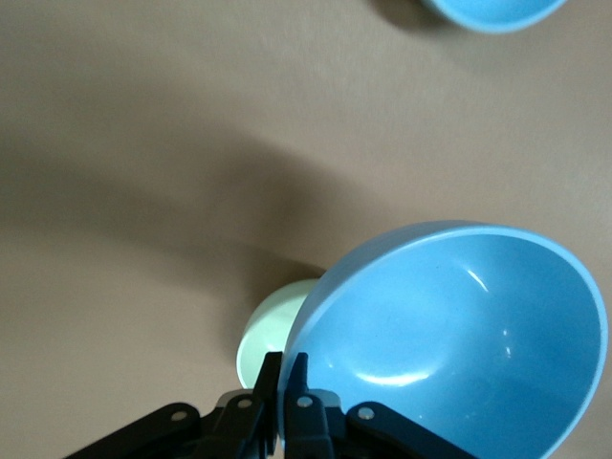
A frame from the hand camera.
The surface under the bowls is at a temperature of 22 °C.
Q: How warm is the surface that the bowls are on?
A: The surface is at 22 °C.
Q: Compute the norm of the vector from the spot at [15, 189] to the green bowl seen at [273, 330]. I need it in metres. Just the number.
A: 0.216
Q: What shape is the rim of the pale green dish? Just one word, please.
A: Round
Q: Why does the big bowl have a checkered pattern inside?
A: The inside of the big bowl isn't checkered; it's plain blue.
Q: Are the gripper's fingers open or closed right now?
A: Nearly closed
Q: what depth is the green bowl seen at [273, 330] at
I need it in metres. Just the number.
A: 0.295
